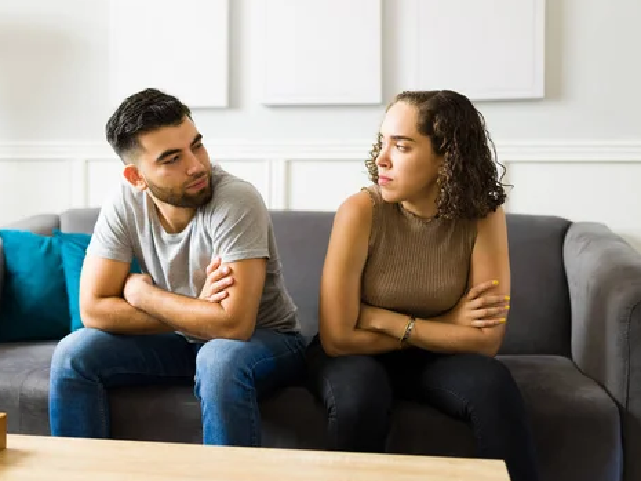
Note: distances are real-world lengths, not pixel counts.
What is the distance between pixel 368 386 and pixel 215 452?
55cm

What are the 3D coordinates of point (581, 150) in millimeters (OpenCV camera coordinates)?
(818, -281, 3016)

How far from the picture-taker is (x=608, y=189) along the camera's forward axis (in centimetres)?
302

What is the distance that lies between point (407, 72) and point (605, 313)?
118 centimetres

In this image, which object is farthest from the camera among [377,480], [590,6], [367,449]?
[590,6]

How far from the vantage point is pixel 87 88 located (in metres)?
3.27

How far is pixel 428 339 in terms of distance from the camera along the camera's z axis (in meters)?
2.13

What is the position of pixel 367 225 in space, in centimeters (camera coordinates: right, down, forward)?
(11, -3, 218)

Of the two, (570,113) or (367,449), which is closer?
(367,449)

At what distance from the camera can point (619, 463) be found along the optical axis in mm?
2096

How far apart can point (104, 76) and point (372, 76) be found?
93 centimetres

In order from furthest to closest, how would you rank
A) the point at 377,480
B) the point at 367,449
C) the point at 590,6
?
the point at 590,6 → the point at 367,449 → the point at 377,480

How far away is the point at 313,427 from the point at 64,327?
946 mm

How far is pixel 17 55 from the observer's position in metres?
3.32

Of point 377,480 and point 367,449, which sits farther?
point 367,449

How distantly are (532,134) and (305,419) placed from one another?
139 centimetres

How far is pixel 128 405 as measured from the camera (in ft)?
7.13

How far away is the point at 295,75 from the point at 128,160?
998 millimetres

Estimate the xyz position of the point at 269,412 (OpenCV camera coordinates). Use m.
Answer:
(-0.11, 0.38, 2.11)

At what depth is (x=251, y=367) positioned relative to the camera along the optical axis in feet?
6.70

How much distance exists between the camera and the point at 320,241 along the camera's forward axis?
282cm

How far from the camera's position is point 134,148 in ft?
7.29
